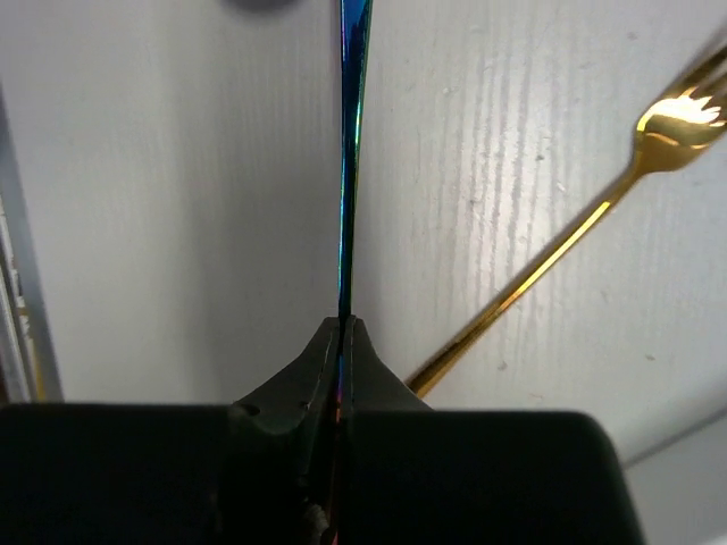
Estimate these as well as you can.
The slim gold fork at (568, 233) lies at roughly 159 mm from the camera.
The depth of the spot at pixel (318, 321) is 176 mm.
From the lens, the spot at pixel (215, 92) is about 158 mm away.
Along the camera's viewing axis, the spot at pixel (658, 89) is 145 mm out.
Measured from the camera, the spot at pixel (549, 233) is 159 mm away.
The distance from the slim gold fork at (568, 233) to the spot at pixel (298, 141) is 102 mm.
